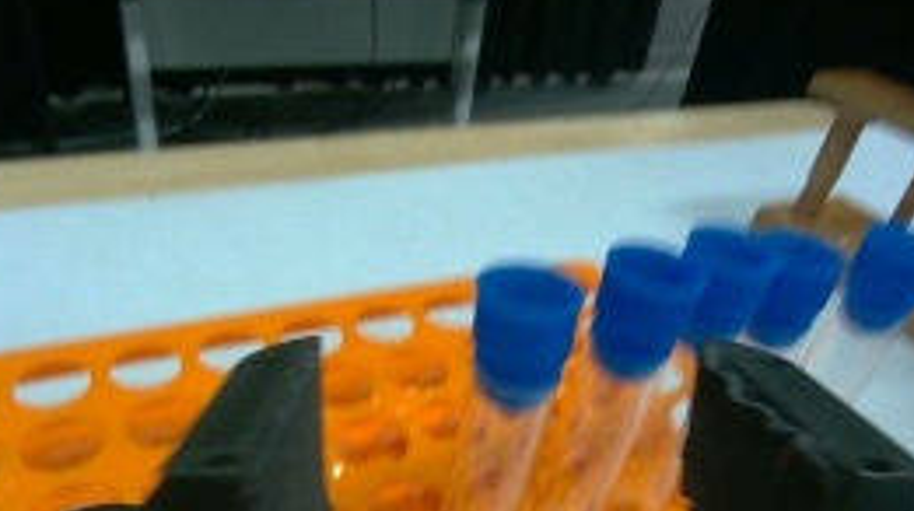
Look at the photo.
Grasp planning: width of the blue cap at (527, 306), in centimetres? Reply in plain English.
Maybe 1.4 cm.
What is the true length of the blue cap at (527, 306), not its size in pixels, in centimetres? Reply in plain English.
Approximately 2.2 cm.
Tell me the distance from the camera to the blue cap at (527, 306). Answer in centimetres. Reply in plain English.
About 11.1 cm.
